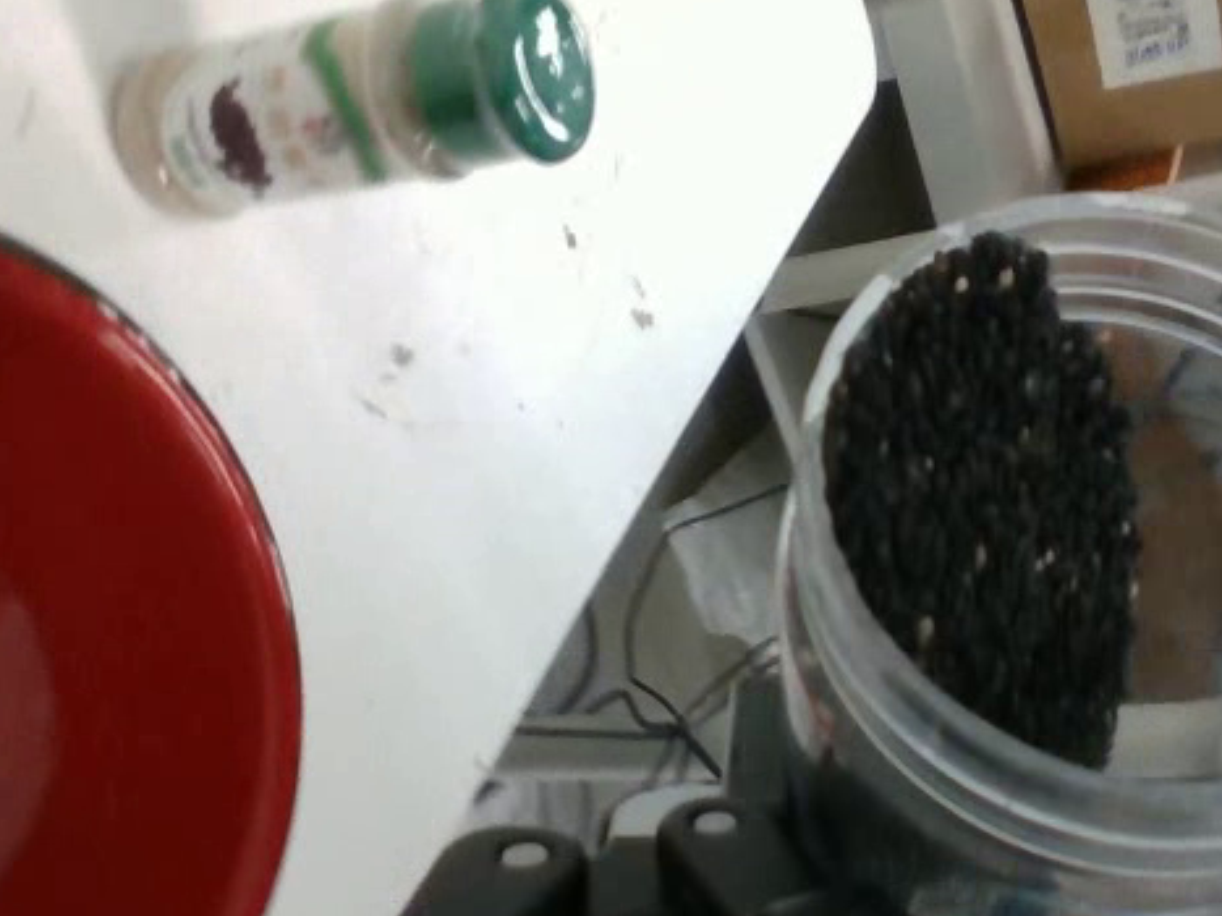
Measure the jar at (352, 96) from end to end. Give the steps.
Actual span ≈ 10.5 cm
Edges: (117, 133), (588, 59)
Span in pixels = √((588 - 117)² + (133 - 59)²) = 477 px
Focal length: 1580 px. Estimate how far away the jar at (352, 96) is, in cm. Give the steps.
Depth = focal length × actual span / span in pixels = 1580 × 10.5 / 477 = 34.8 cm
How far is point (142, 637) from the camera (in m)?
0.299
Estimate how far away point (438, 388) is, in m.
0.443
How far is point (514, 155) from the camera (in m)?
0.323
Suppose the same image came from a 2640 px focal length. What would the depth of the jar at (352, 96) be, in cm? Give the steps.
Depth = focal length × actual span / span in pixels = 2640 × 10.5 / 477 = 58.1 cm
